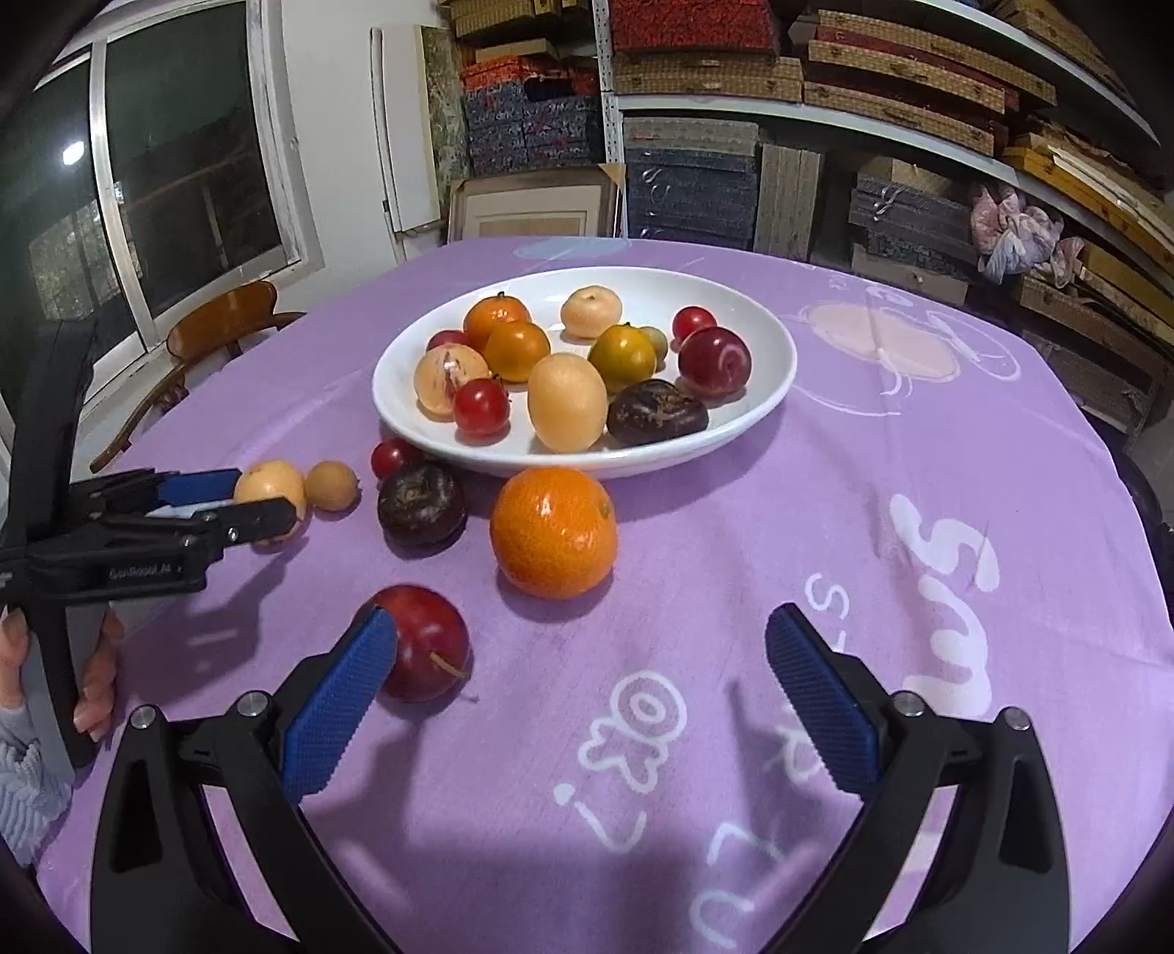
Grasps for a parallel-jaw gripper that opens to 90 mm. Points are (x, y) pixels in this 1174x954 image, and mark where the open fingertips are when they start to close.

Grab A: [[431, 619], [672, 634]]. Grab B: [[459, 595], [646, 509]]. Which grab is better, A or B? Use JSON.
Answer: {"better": "B", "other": "misses"}

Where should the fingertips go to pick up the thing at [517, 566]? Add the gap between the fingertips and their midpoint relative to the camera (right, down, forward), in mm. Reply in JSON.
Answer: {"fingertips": [[472, 572], [645, 542]], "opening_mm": 67, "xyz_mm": [-8, 28, 168]}

